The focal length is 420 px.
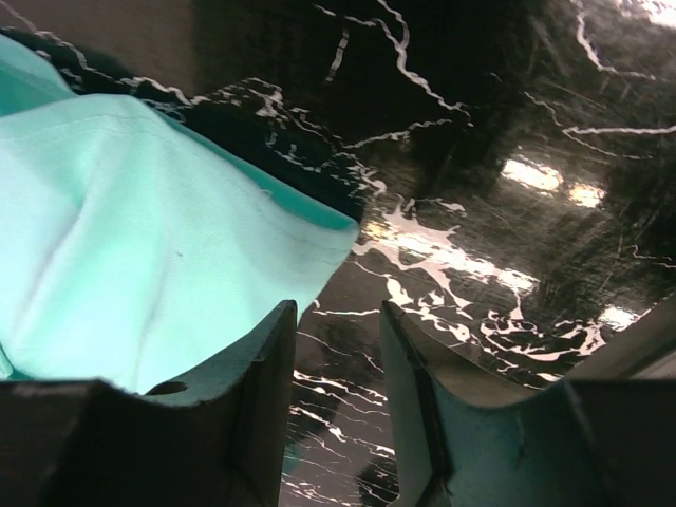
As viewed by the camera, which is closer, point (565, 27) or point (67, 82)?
point (565, 27)

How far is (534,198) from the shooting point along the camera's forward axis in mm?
136

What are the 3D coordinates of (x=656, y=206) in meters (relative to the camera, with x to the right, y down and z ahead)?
(0.098, -0.016, 0.127)

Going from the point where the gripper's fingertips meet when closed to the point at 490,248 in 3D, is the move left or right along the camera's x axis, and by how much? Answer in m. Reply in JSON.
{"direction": "right", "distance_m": 0.057}

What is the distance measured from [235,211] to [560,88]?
11.9 centimetres

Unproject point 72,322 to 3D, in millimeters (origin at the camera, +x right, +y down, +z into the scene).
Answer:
(-178, 43, 270)

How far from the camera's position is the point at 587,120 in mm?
116

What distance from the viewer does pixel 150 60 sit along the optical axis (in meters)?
0.140

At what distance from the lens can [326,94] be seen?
0.433 feet

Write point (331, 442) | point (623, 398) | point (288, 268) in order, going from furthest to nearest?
point (331, 442) → point (288, 268) → point (623, 398)

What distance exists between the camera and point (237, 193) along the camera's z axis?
0.528ft

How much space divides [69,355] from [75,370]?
22 millimetres

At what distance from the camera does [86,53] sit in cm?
14.5

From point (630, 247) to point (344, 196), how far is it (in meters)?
0.100

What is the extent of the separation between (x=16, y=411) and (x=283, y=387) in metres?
0.086

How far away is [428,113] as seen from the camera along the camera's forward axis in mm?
127

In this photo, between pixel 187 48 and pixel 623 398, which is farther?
pixel 187 48

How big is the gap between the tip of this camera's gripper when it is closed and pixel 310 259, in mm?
28

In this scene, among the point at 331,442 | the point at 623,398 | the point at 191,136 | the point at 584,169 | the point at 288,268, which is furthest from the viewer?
the point at 331,442

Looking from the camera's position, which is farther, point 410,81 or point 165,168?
point 165,168

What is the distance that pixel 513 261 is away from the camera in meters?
0.156

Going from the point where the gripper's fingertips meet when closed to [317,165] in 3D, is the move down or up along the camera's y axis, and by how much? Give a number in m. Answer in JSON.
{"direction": "up", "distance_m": 0.053}

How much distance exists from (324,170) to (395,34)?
5.2 centimetres

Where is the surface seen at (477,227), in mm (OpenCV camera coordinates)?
(49, -11, 150)

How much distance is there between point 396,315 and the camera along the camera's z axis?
0.417 feet

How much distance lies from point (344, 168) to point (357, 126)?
0.017 metres

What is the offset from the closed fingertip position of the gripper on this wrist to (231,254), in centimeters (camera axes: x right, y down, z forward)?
(-4.7, -2.1, 3.2)
